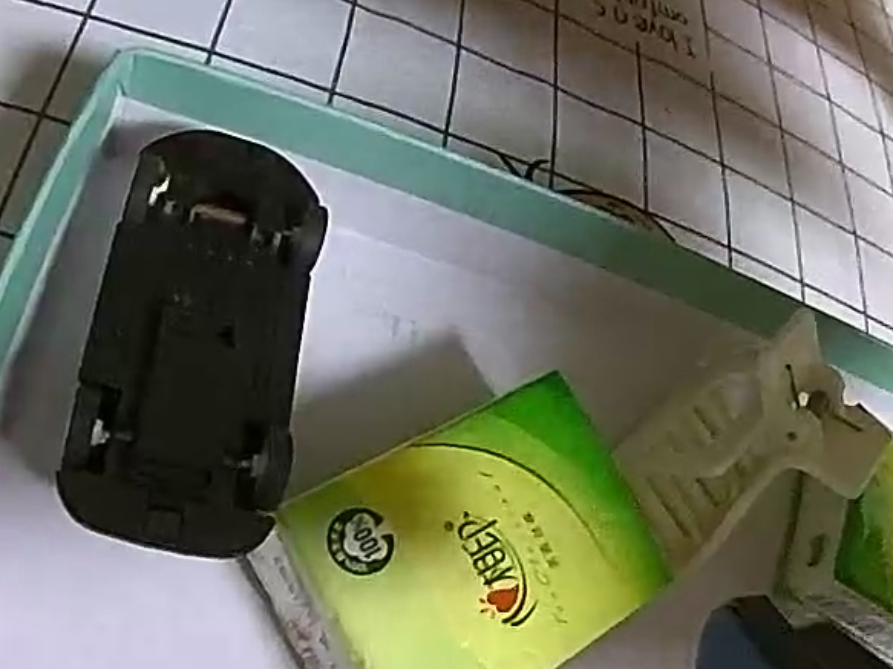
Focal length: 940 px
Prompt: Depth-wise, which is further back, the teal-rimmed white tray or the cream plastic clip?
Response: the cream plastic clip

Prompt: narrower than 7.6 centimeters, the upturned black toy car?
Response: yes

